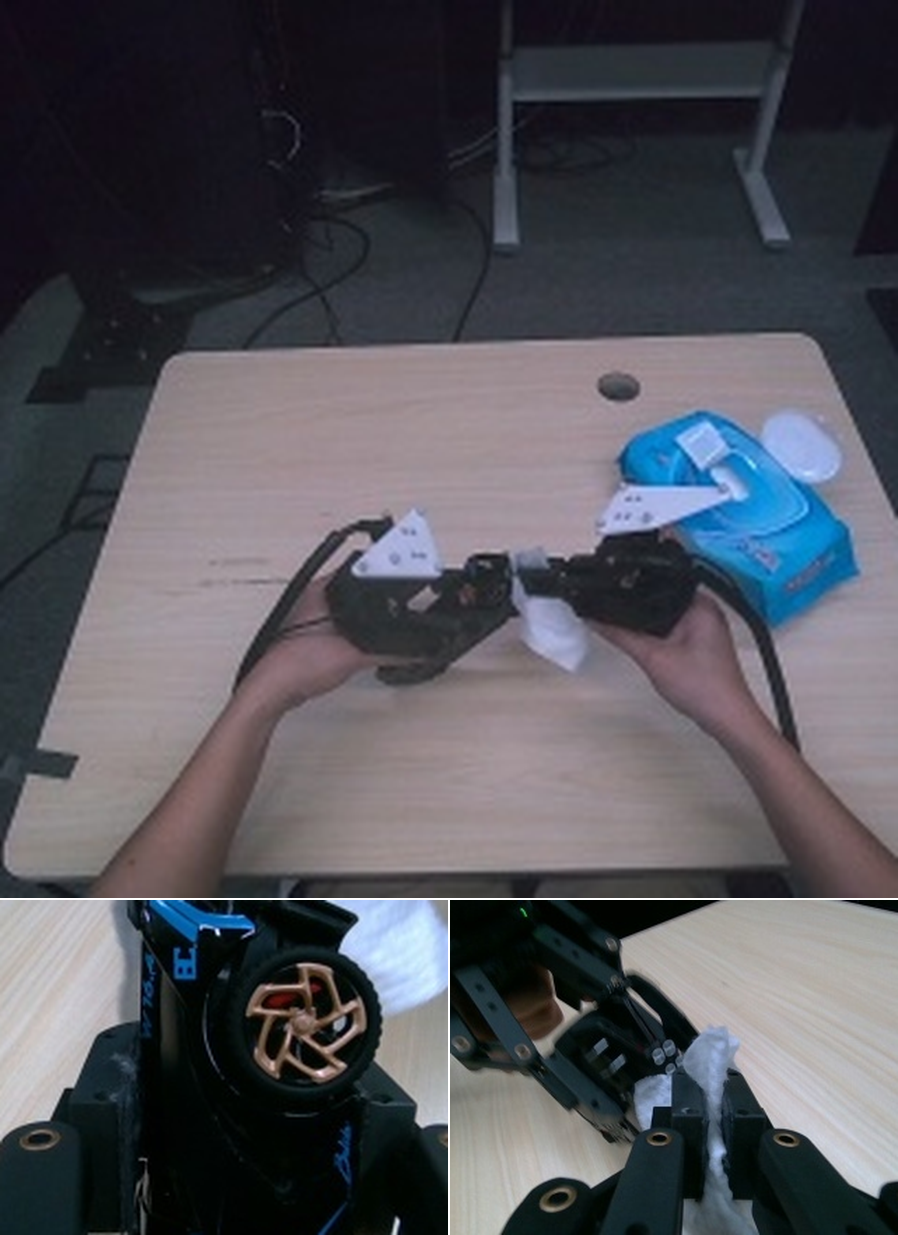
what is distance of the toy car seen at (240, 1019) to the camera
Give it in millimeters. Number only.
68
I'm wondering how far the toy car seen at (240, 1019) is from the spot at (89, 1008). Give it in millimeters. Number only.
165
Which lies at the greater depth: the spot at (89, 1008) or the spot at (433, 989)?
spot at (89, 1008)
